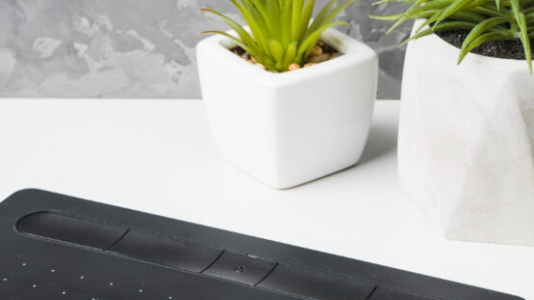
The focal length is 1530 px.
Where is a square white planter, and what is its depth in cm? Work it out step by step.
Location: (290, 109)
Opposite edges: (204, 107), (371, 113)
Size in the image = sqrt((371 - 204)^2 + (113 - 107)^2) = 167 px
True size ≈ 6.0 cm
Distance from the camera = focal length * true size / size in the image = 1530 * 6.0 / 167 = 55.0 cm
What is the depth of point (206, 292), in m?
0.494
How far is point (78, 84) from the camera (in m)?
0.636
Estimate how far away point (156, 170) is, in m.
0.576
